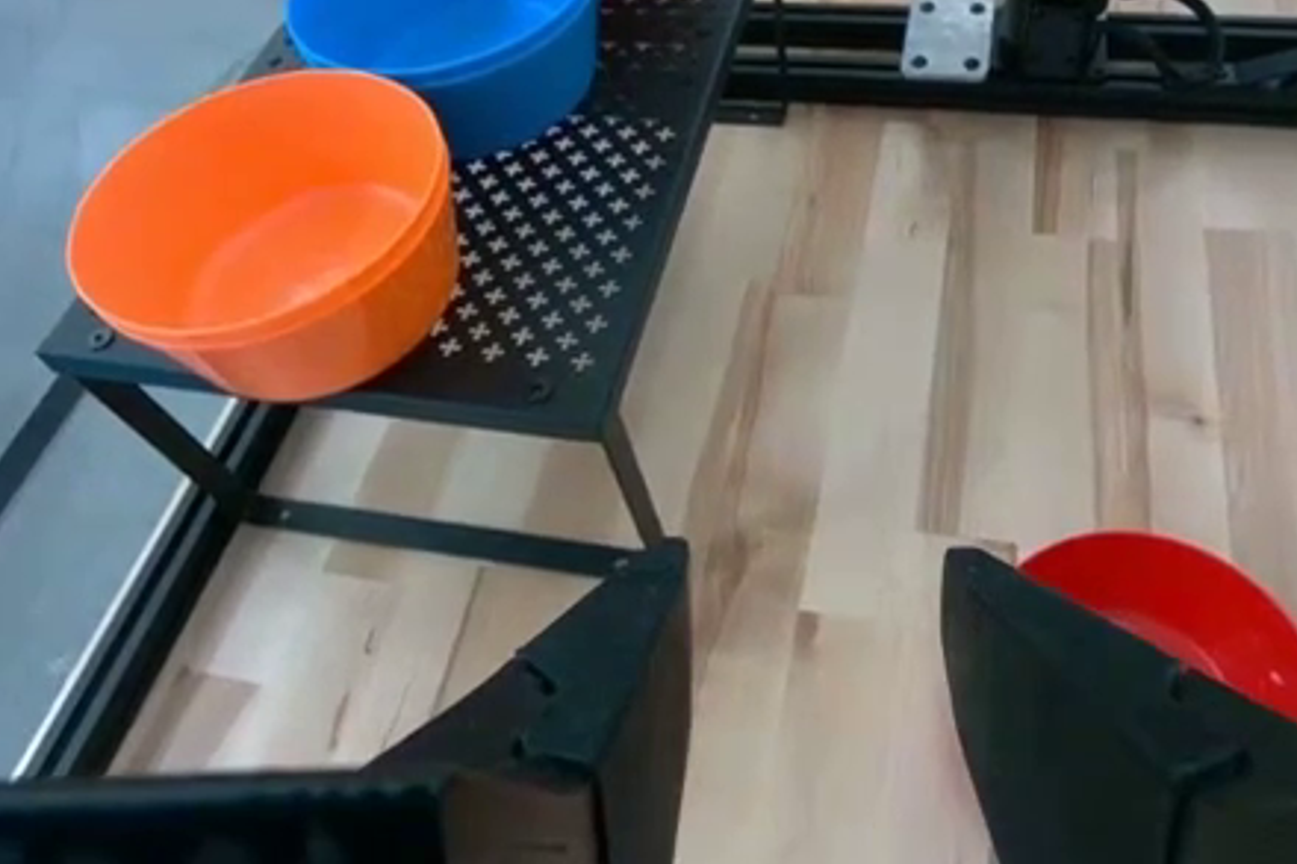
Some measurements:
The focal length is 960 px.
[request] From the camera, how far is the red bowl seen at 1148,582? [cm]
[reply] Looks like 36.7 cm.
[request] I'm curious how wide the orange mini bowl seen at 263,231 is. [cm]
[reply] The orange mini bowl seen at 263,231: about 11.7 cm.
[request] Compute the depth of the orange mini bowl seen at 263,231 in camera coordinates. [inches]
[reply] I'd estimate 13.7 in.
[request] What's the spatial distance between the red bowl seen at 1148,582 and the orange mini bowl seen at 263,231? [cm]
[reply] Somewhere around 35.7 cm.
